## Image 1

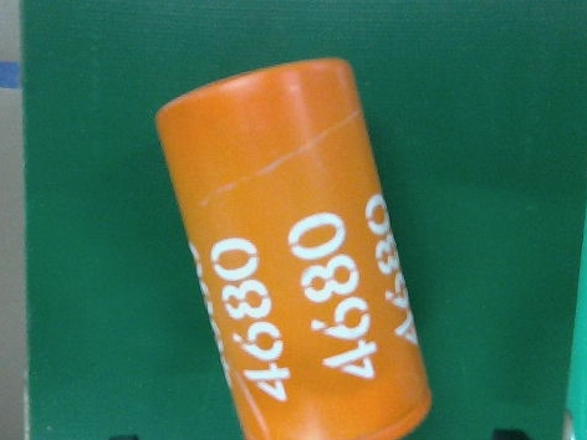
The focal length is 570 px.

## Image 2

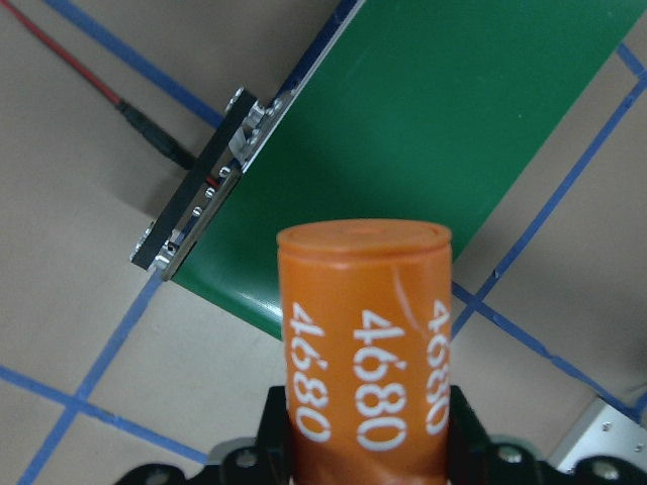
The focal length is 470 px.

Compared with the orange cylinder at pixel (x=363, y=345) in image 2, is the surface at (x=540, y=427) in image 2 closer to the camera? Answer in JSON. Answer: {"estimate": false}
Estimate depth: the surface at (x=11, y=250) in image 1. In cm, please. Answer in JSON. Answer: {"estimate_cm": 23.0}
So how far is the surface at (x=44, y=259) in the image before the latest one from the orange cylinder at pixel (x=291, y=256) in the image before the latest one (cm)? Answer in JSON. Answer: {"estimate_cm": 7.9}
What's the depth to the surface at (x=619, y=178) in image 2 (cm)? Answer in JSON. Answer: {"estimate_cm": 39.7}
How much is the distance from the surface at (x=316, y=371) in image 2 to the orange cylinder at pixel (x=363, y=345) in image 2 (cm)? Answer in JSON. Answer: {"estimate_cm": 1.5}
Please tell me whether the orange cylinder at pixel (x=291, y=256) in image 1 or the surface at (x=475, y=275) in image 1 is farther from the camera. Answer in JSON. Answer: {"estimate": "surface at (x=475, y=275) in image 1"}
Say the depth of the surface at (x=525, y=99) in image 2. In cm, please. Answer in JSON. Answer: {"estimate_cm": 28.3}
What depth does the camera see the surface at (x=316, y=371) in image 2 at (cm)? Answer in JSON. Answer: {"estimate_cm": 11.8}
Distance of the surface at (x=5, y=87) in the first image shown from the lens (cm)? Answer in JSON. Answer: {"estimate_cm": 22.2}
